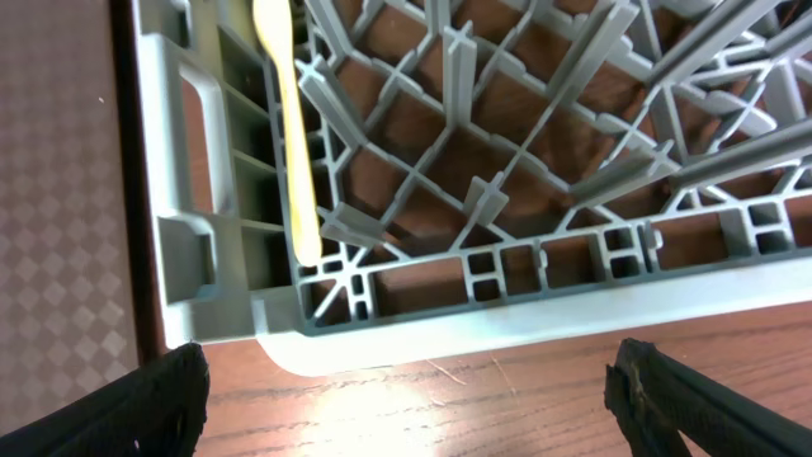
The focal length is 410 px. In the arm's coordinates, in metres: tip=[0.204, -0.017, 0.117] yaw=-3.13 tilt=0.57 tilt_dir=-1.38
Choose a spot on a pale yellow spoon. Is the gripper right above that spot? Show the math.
Pale yellow spoon: pixel (300, 201)
Spot straight below the gripper: (426, 327)
Offset right in the image ≈ -0.062 m
Offset up in the image ≈ 0.062 m
Image right, in the arm's axes = (cos(yaw), sin(yaw)) = (cos(-3.13), sin(-3.13)) = (-1.000, -0.012)
Image up, in the arm's axes = (-sin(yaw), cos(yaw)) = (0.012, -1.000)
Move = offset right * image right + offset up * image up = -0.062 * (-1.000, -0.012) + 0.062 * (0.012, -1.000) = (0.063, -0.061) m
New position = tip + move = (0.204, -0.017) + (0.063, -0.061) = (0.267, -0.078) m
Distance to move = sqrt(0.063^2 + (-0.061)^2) = 0.088 m
Lined up (within 0.02 m)? 0.088 >= 0.02, so no
